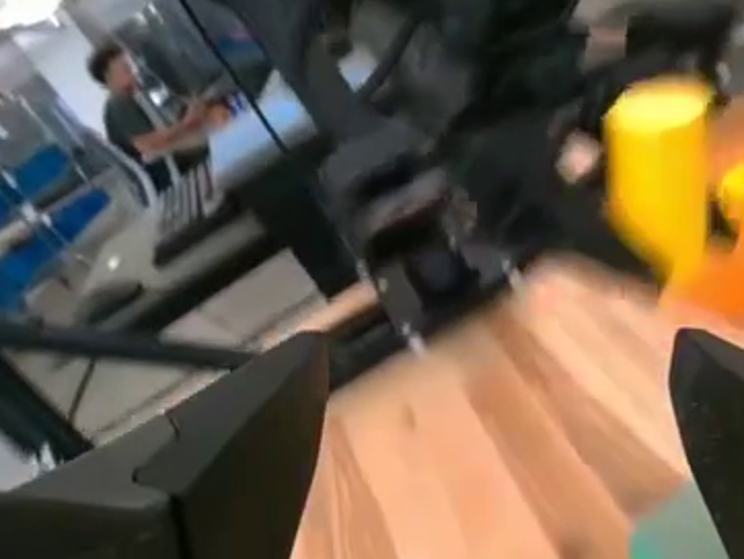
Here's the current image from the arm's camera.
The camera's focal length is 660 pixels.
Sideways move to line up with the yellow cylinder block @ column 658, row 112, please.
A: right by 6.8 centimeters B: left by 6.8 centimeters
A
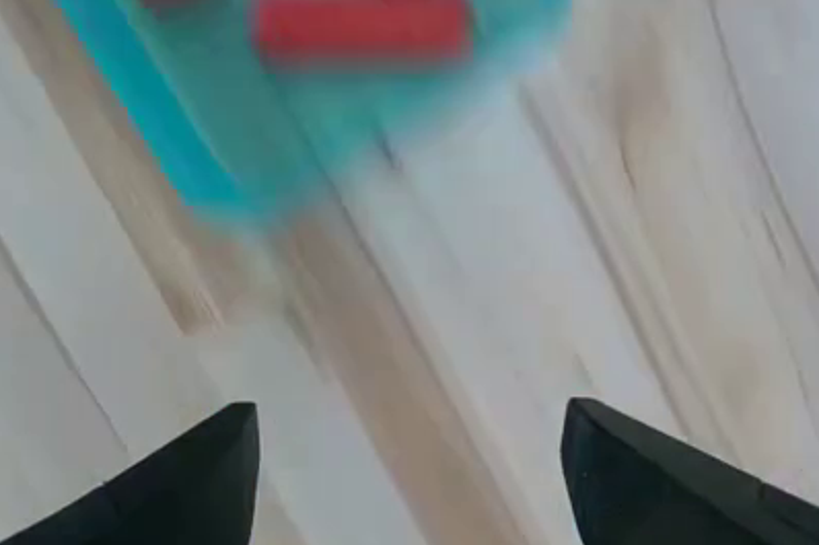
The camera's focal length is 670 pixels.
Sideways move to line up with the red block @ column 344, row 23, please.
Left by 1.4 centimeters
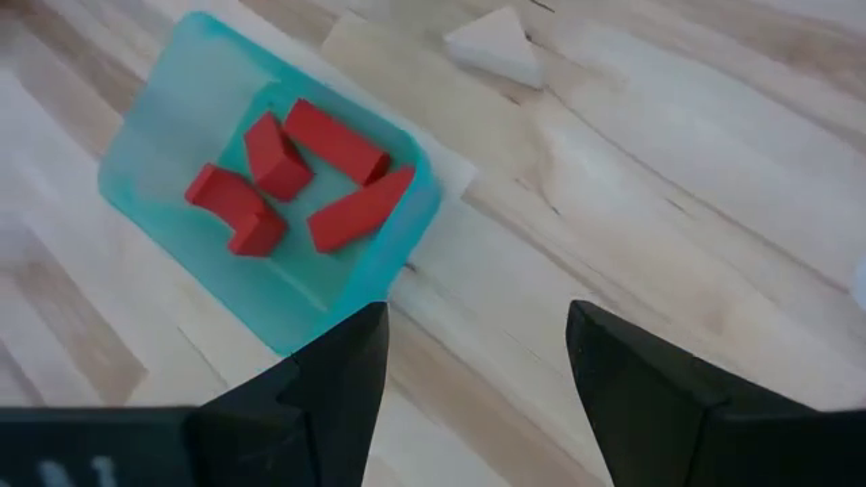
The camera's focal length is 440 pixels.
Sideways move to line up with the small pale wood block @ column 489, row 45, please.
Right by 1.9 centimeters
